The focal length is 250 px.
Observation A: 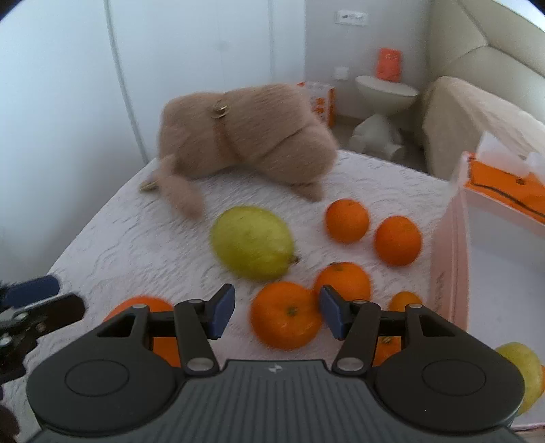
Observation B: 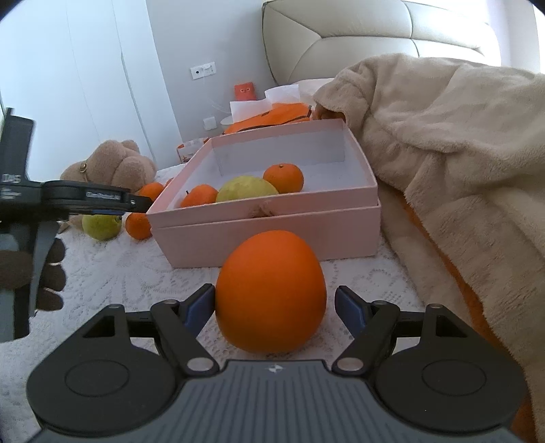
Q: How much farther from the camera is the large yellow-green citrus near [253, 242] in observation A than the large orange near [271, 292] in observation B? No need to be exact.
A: 7 cm
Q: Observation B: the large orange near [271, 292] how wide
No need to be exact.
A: approx. 5 cm
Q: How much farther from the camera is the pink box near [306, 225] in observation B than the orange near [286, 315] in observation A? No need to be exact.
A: 4 cm
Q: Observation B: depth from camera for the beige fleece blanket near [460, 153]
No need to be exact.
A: approx. 12 cm
